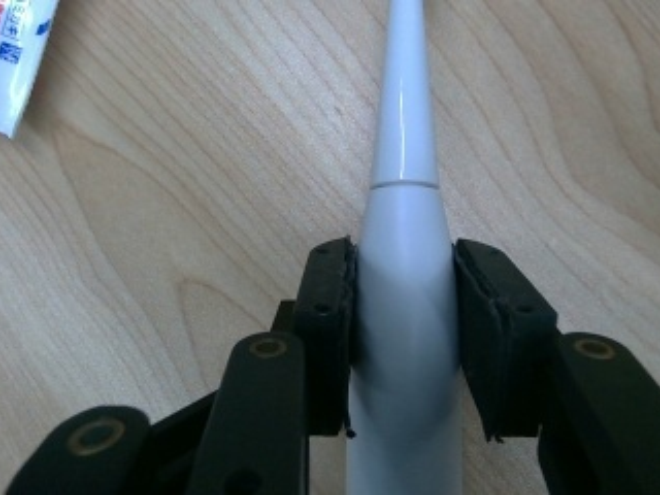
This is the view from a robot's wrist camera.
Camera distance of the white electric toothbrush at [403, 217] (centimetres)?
9 centimetres.

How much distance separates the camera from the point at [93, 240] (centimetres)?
12 centimetres.

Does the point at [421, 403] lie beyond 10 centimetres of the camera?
No.

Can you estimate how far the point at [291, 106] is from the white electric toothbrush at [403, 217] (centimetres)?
5 centimetres.

